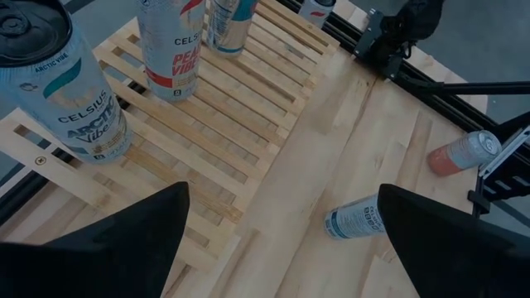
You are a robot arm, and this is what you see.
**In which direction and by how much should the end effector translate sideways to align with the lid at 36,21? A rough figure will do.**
left by 14 cm

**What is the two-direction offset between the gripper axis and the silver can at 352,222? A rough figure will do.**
right by 12 cm; down by 19 cm

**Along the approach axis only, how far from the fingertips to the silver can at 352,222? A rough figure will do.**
roughly 25 cm

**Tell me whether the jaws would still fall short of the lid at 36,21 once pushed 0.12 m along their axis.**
no

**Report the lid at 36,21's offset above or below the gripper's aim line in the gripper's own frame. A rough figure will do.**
up by 7 cm

